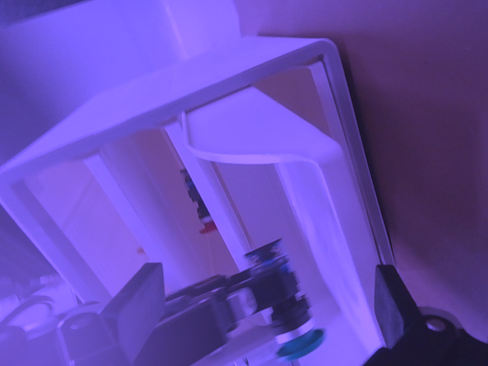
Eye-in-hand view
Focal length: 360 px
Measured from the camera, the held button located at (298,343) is twenty-five centimetres away.
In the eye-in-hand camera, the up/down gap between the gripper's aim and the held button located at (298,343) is eight centimetres down.
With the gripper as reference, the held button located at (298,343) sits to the right.
